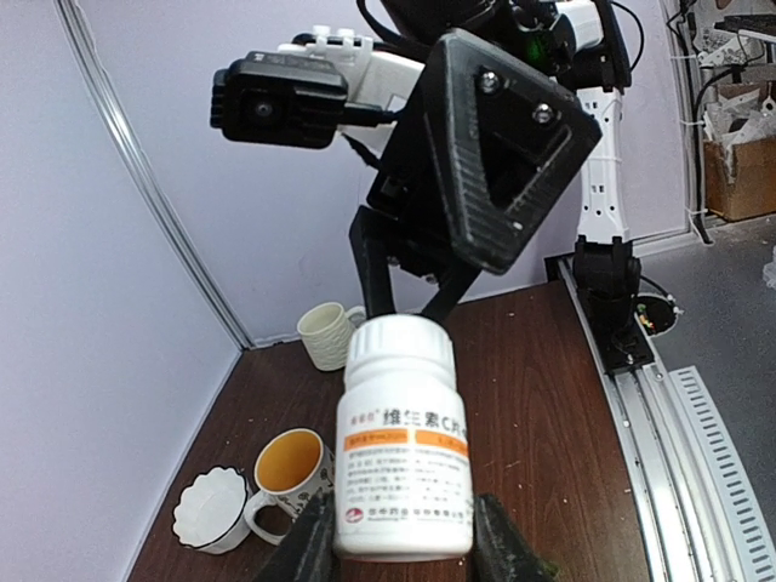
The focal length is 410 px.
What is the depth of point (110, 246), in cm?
63.7
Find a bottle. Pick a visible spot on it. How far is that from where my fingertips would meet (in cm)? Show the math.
Where the fingertips would meet: at (404, 515), depth ≈ 9.3 cm
Bottle: at (403, 484), depth ≈ 7.6 cm
Forward = object depth - fingertip depth = 7.6 - 9.3 = -1.7 cm
Right of the fingertips ≈ 0.0 cm
Down from the fingertips ≈ -1.7 cm
Distance = √(forward² + right² + down²) = √((-1.7)² + 0.0² + (-1.7)²) = 2.4 cm
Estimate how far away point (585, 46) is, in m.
0.345
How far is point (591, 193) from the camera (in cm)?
45.3
